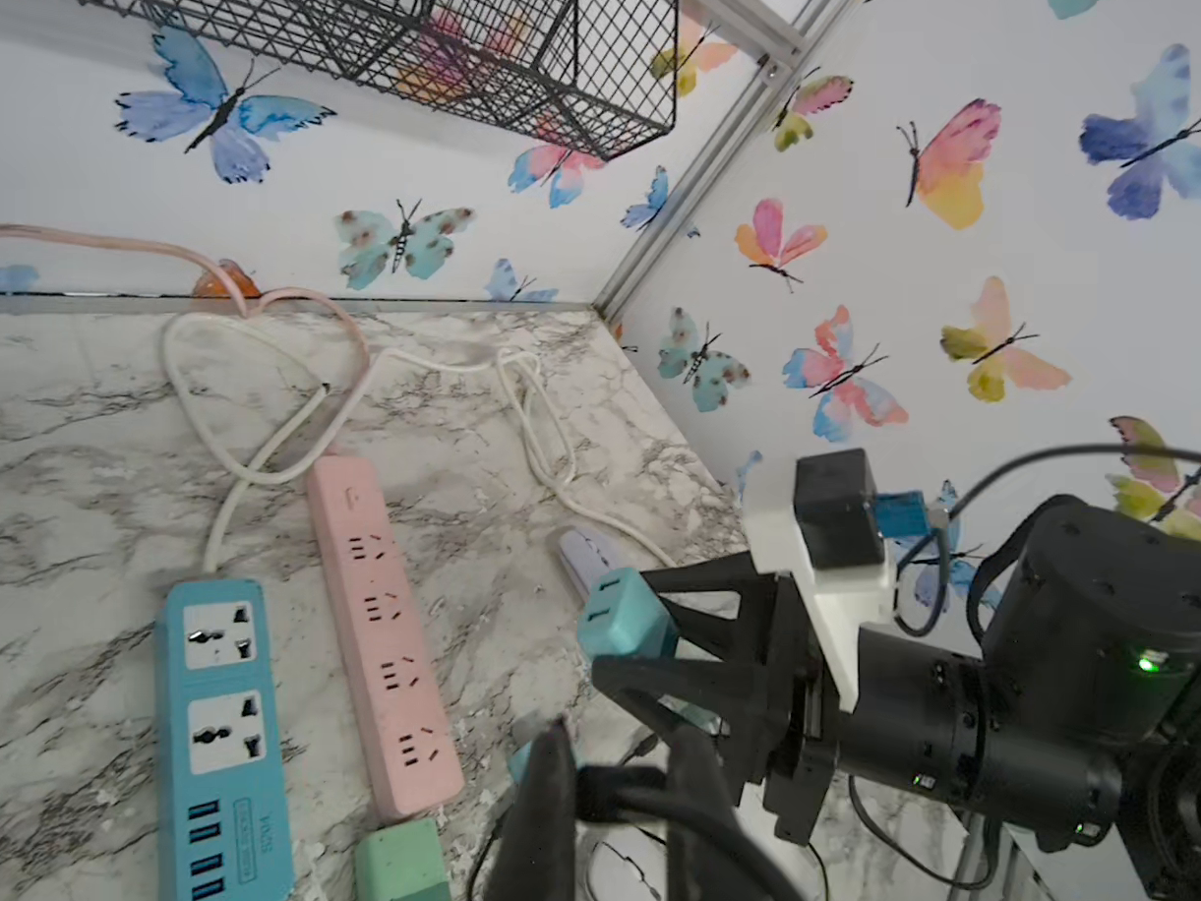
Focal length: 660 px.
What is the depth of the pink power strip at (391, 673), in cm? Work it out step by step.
True size ~ 22.7 cm
Edge pixels: (340, 456), (424, 811)
Size in the image = sqrt((424 - 340)**2 + (811 - 456)**2) = 365 px
Distance = focal length * true size / size in the image = 660 * 22.7 / 365 = 41.0 cm
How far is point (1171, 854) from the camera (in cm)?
22.2
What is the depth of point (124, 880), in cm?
30.4
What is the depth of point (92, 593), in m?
0.37
